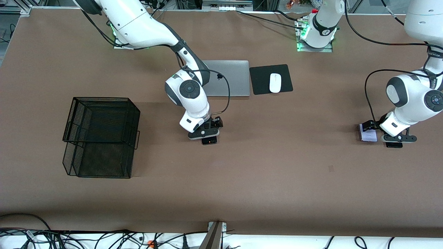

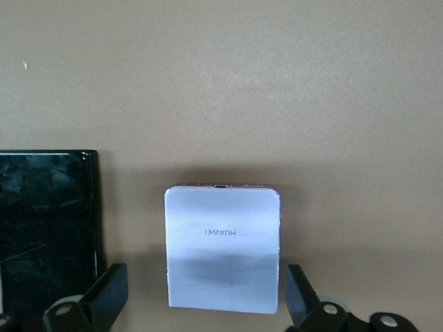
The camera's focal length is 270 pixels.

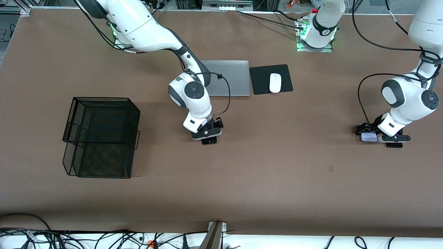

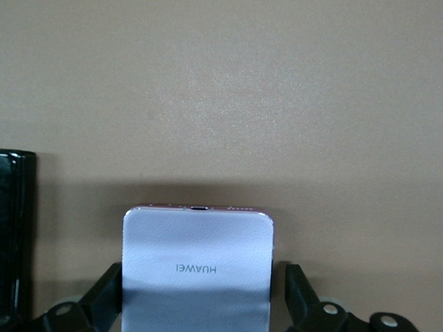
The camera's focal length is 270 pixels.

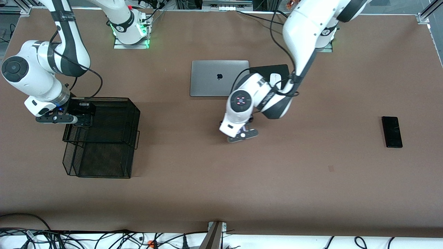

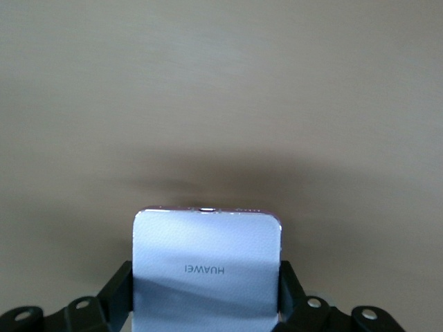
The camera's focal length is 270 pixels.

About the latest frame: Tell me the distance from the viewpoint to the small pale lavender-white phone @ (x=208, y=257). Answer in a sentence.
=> Measured from the camera, the small pale lavender-white phone @ (x=208, y=257) is 12.8 centimeters away.
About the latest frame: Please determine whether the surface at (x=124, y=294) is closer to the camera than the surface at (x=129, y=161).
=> yep
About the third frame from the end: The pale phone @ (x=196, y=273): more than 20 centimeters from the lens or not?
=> nope
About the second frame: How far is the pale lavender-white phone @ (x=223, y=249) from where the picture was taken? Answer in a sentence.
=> Relative to the camera, the pale lavender-white phone @ (x=223, y=249) sits at a depth of 17.3 centimeters.
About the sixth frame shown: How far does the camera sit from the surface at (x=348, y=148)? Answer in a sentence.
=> The range from the camera to the surface at (x=348, y=148) is 18.9 centimeters.
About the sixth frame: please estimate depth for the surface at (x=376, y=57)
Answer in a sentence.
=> The distance from the camera to the surface at (x=376, y=57) is 17.6 centimeters.
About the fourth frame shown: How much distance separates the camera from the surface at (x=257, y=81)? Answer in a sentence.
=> Looking through the camera, the surface at (x=257, y=81) is about 14.3 centimeters away.
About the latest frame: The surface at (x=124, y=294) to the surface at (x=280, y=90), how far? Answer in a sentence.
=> The straight-line distance between the surface at (x=124, y=294) and the surface at (x=280, y=90) is 15.4 centimeters.
